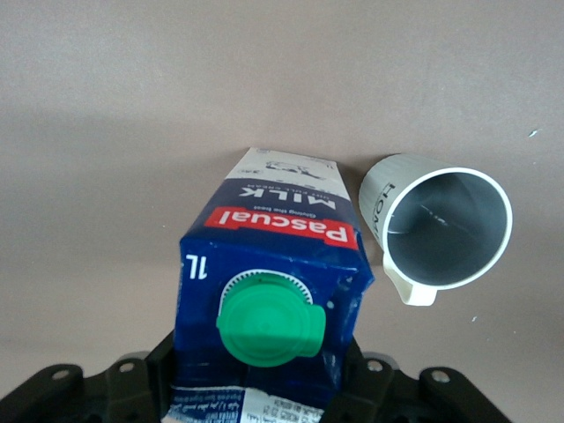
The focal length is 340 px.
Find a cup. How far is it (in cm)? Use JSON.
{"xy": [439, 218], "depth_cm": 29.3}
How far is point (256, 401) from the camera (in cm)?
11.9
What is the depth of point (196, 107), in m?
0.290
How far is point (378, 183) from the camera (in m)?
0.258
